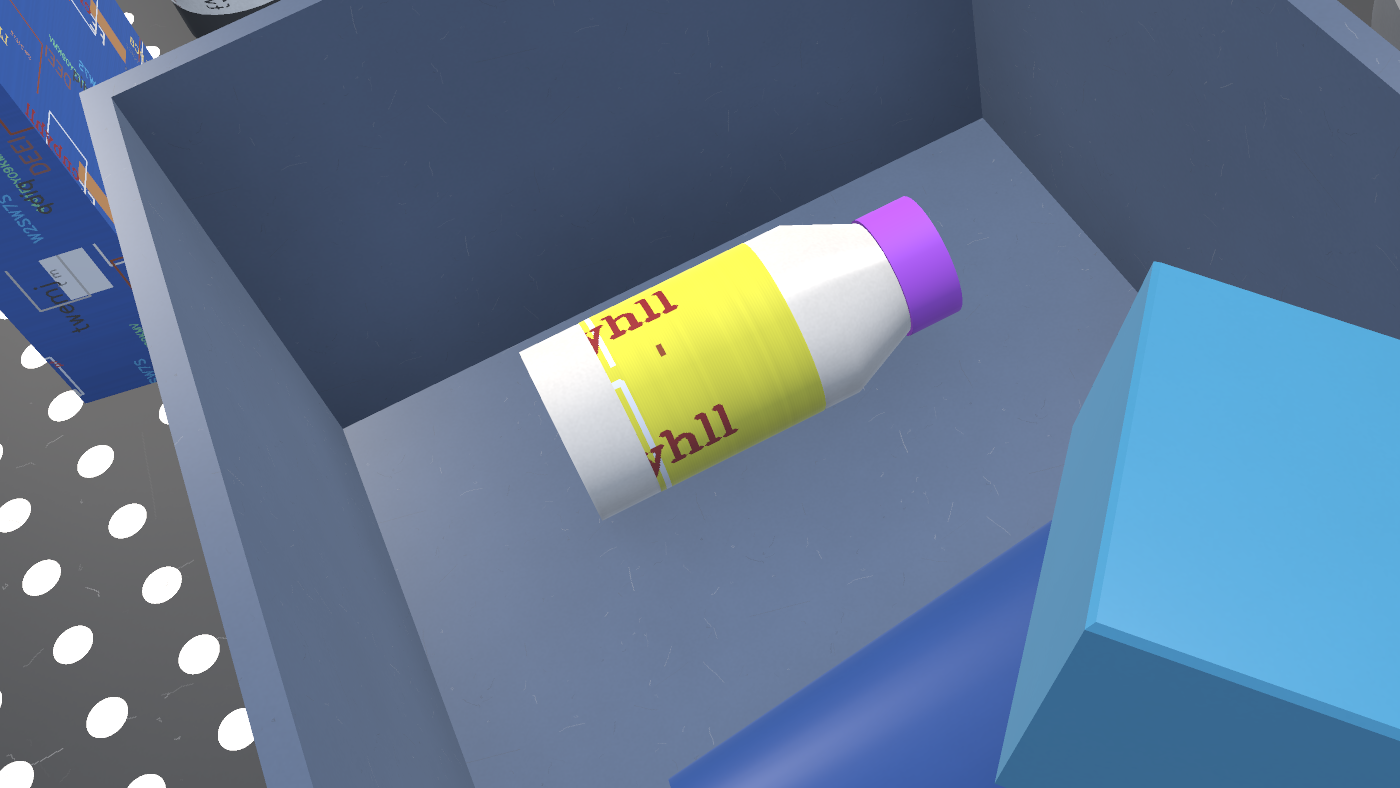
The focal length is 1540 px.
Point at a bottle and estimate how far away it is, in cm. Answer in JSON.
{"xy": [738, 348], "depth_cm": 33.6}
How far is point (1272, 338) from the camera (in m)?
0.218
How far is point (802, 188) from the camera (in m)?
0.405
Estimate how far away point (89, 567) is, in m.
0.393
